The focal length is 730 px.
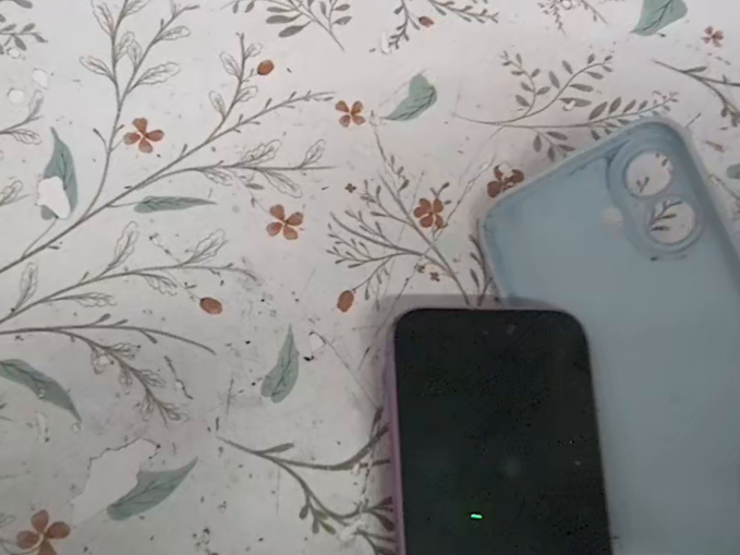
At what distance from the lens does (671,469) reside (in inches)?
10.11

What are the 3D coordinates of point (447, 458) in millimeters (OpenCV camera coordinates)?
(24, 57, 248)

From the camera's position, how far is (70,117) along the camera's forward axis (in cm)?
26.6

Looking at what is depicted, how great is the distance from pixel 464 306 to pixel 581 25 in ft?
0.490

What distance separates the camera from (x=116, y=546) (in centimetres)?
21.8

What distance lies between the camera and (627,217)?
0.271m

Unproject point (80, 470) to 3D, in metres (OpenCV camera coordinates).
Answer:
(-0.094, 0.059, 0.223)

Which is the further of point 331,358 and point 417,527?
point 331,358

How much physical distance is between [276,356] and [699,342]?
0.460 ft

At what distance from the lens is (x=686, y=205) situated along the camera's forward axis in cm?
26.3

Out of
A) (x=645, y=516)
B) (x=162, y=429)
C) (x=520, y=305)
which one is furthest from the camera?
(x=520, y=305)

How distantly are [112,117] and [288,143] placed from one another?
2.65 inches

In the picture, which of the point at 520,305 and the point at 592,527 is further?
the point at 520,305

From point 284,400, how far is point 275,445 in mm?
15

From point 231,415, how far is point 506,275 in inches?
4.54

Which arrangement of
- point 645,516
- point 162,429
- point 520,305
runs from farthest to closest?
point 520,305
point 645,516
point 162,429

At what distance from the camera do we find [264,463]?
239 mm

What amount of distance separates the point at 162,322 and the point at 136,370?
0.060ft

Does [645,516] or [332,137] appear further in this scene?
[332,137]

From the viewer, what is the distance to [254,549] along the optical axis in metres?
0.229

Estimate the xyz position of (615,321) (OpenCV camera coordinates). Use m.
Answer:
(0.083, 0.015, 0.269)

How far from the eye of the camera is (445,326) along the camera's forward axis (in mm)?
264

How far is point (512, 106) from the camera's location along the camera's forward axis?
0.320 meters
